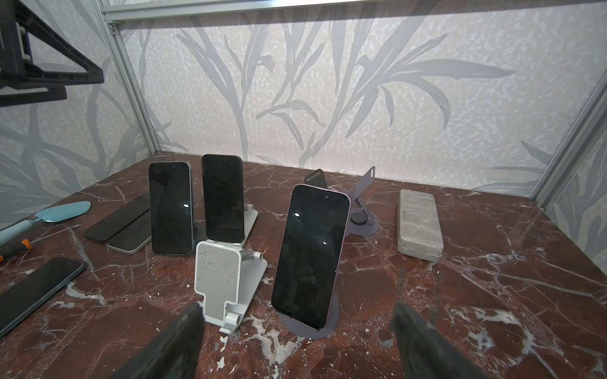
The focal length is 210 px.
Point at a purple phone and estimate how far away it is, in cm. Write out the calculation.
Location: (310, 256)
Opposite edges: (297, 319), (323, 188)
Size in the image = sqrt((323 - 297)^2 + (319 - 188)^2) = 134 px
True size ≈ 14.4 cm
Depth = focal length * true size / size in the image = 210 * 14.4 / 134 = 22.6 cm
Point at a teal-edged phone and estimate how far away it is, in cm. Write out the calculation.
Location: (171, 206)
Opposite edges: (170, 162), (174, 255)
Size in the image = sqrt((174 - 170)^2 + (255 - 162)^2) = 93 px
True size ≈ 14.8 cm
Depth = focal length * true size / size in the image = 210 * 14.8 / 93 = 33.4 cm
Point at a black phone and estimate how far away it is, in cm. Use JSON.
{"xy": [223, 199], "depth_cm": 37.1}
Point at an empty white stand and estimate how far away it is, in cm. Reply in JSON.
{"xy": [220, 278], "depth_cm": 27.0}
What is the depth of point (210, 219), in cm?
38.3
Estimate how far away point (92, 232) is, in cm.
42.9
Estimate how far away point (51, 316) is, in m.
0.299
